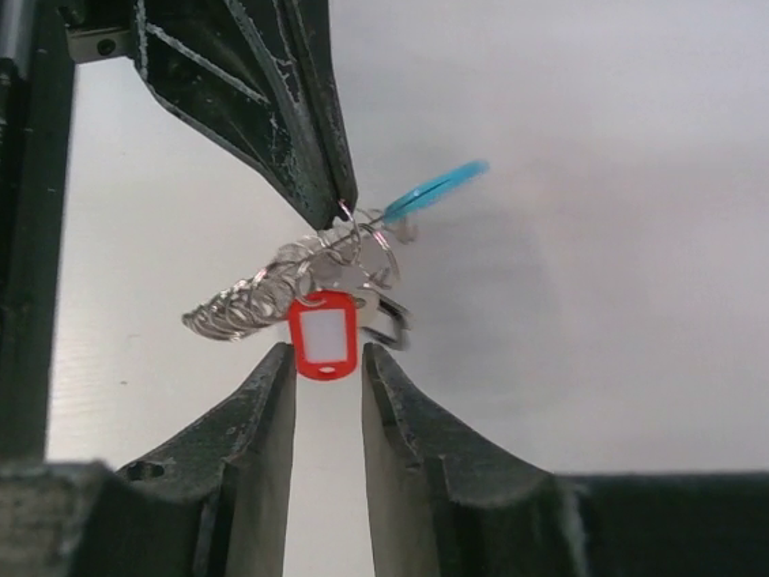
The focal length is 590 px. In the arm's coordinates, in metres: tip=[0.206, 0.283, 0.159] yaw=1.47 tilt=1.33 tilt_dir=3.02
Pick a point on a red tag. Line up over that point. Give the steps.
Red tag: at (323, 321)
Spot straight below the gripper: (306, 458)
Error right in the image ≈ 0.001 m
Error up in the image ≈ 0.019 m
Image right, in the arm's axes = (cos(yaw), sin(yaw)) = (cos(1.47), sin(1.47)) = (0.101, 0.995)
Image up, in the arm's axes = (-sin(yaw), cos(yaw)) = (-0.995, 0.101)
Move = error right · image right + error up · image up = 0.001 · (0.101, 0.995) + 0.019 · (-0.995, 0.101) = (-0.019, 0.003) m
New position = tip + move = (0.206, 0.283) + (-0.019, 0.003) = (0.187, 0.286) m
Length of the move = √((-0.019)² + 0.003²) = 0.019 m
Already lined up (within 0.02 m)? 0.019 < 0.02, so yes
